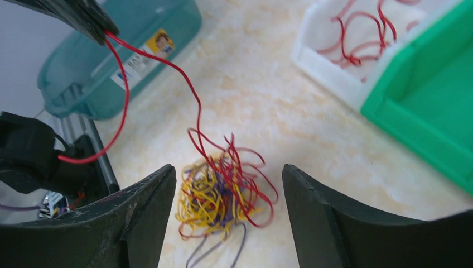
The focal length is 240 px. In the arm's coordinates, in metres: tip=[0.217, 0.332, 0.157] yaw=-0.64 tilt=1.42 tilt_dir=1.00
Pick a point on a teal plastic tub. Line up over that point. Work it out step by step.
Teal plastic tub: at (163, 28)
Where the gripper would land: (283, 218)
Gap right in the picture ≈ -0.161 m
Gap up in the picture ≈ 0.313 m
Picture right, in the arm's axes = (cos(yaw), sin(yaw)) = (cos(-0.64), sin(-0.64)) = (0.802, -0.597)
Picture up, in the arm's axes = (-sin(yaw), cos(yaw)) = (0.597, 0.802)
Move = gap right · picture right + gap up · picture up = -0.161 · (0.802, -0.597) + 0.313 · (0.597, 0.802) = (0.058, 0.347) m
New position = tip + move = (0.217, 0.332) + (0.058, 0.347) = (0.275, 0.679) m
Length of the move = √(0.058² + 0.347²) = 0.352 m
Lined up before moving (within 0.02 m)? 0.352 ≥ 0.02, so no
